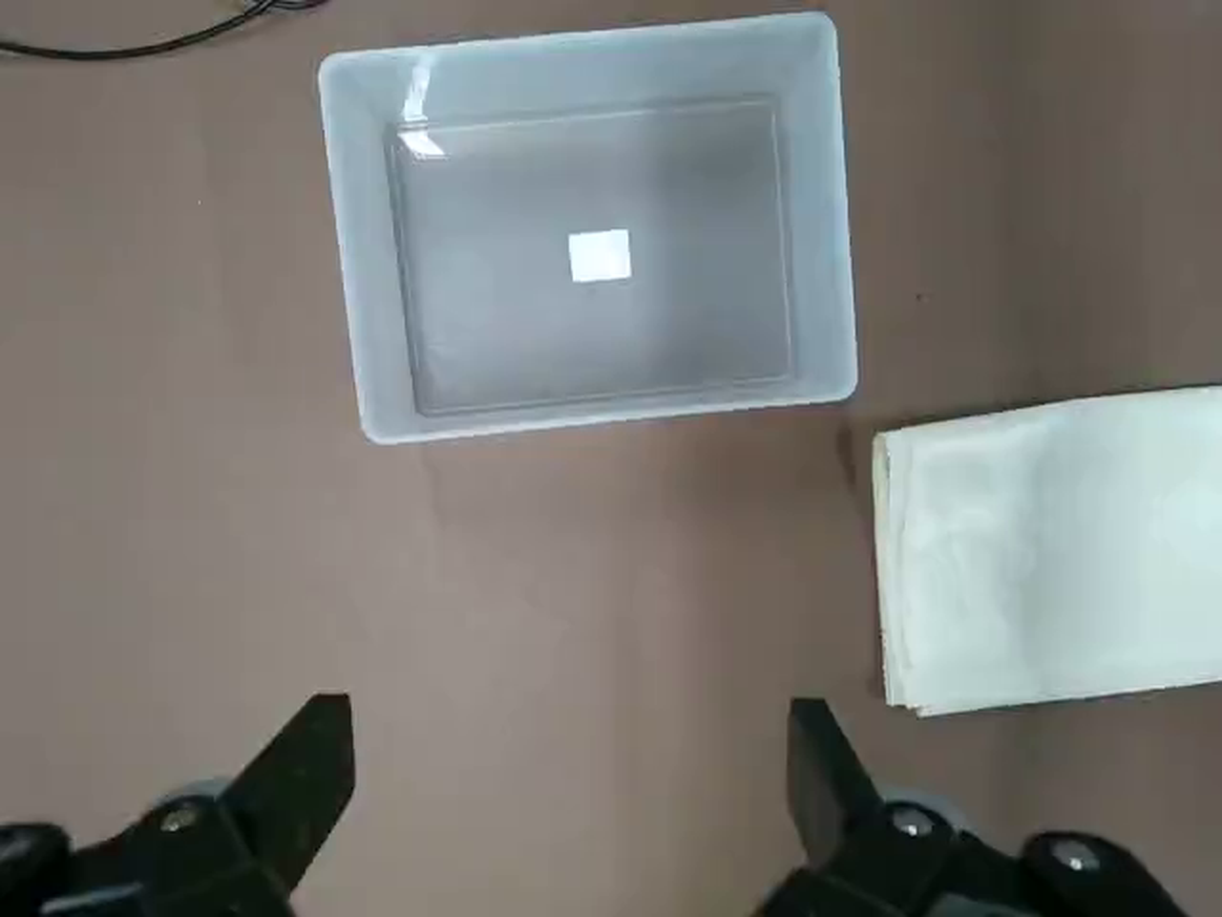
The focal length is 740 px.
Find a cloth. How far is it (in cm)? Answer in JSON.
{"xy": [1051, 535], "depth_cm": 58.7}
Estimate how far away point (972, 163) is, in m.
0.569
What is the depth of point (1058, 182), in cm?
57.2
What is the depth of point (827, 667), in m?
0.609
